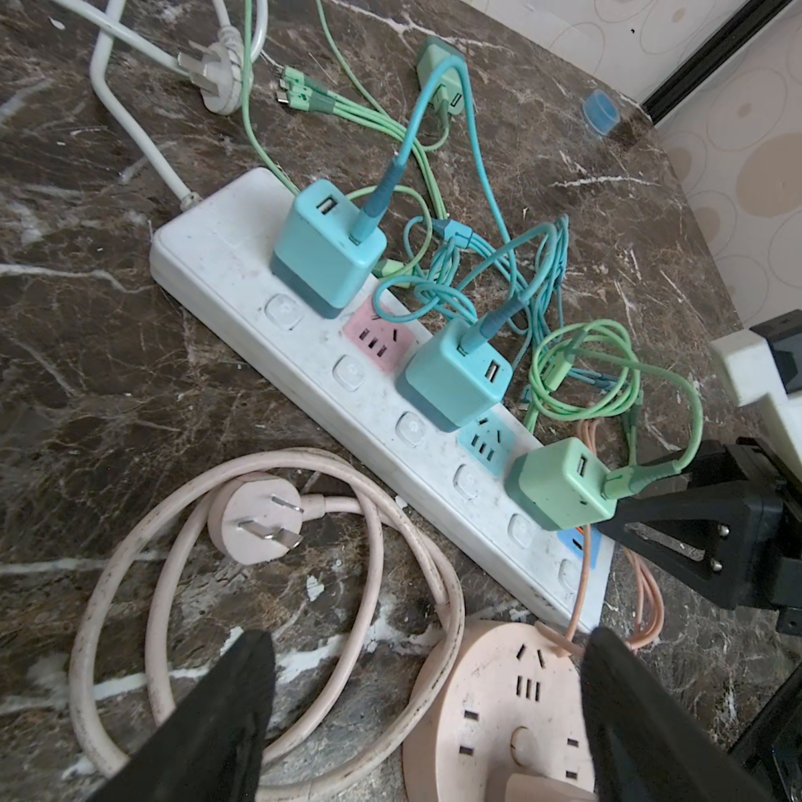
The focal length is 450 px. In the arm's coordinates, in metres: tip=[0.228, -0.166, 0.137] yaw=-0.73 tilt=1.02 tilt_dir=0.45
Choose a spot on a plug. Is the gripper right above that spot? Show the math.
Plug: pixel (254, 516)
Going straight down, the gripper lands at: (261, 646)
Offset right in the image ~ -0.015 m
Offset up in the image ~ 0.047 m
Image right, in the arm's axes = (cos(yaw), sin(yaw)) = (cos(-0.73), sin(-0.73)) = (0.745, -0.667)
Image up, in the arm's axes = (-sin(yaw), cos(yaw)) = (0.667, 0.745)
Move = offset right * image right + offset up * image up = -0.015 * (0.745, -0.667) + 0.047 * (0.667, 0.745) = (0.020, 0.045) m
Target = tip + move = (0.228, -0.166) + (0.020, 0.045) = (0.248, -0.121) m
Length of the move = sqrt(0.020**2 + 0.045**2) = 0.049 m
Lined up (within 0.02 m)? 0.049 >= 0.02, so no
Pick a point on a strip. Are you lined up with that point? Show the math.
Strip: pixel (206, 256)
Going straight down, the gripper lands at: (261, 646)
Offset right in the image ~ -0.055 m
Offset up in the image ~ 0.150 m
Image right, in the arm's axes = (cos(yaw), sin(yaw)) = (cos(-0.73), sin(-0.73)) = (0.745, -0.667)
Image up, in the arm's axes = (-sin(yaw), cos(yaw)) = (0.667, 0.745)
Move = offset right * image right + offset up * image up = -0.055 * (0.745, -0.667) + 0.150 * (0.667, 0.745) = (0.059, 0.148) m
Target = tip + move = (0.228, -0.166) + (0.059, 0.148) = (0.287, -0.018) m
Length of the move = sqrt(0.059**2 + 0.148**2) = 0.159 m
Lined up (within 0.02 m)? 0.159 >= 0.02, so no
